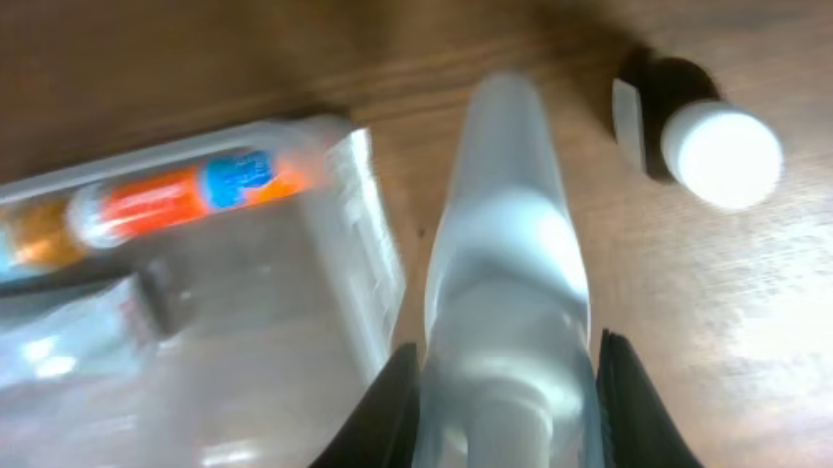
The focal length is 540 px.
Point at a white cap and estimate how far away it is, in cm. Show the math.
Pixel: (720, 146)
Endpoints: (666, 126), (777, 182)
Size in pixels = sqrt((777 - 666)^2 + (182 - 126)^2) = 124 px
Real size: about 3.8 cm
Depth = focal length * real size / size in pixels = 540 * 3.8 / 124 = 16.5 cm
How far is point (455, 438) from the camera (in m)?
0.076
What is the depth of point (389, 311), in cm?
24.9
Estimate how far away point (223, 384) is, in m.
0.333
